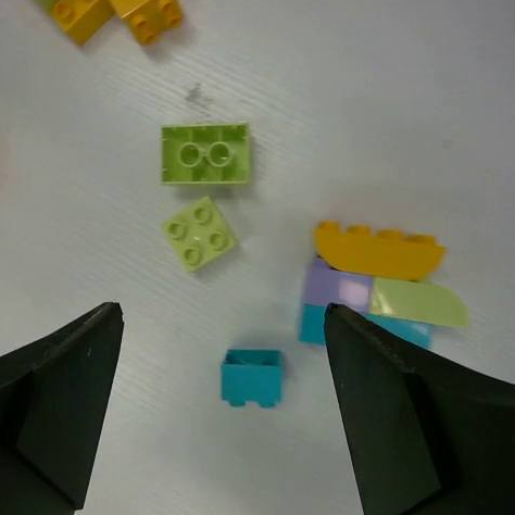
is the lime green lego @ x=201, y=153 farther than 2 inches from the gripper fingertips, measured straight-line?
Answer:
yep
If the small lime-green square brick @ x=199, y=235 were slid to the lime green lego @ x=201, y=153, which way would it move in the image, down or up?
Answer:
up
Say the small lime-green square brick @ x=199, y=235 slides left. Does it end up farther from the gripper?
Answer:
yep
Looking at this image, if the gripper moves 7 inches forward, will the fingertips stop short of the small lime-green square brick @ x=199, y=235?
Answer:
nope
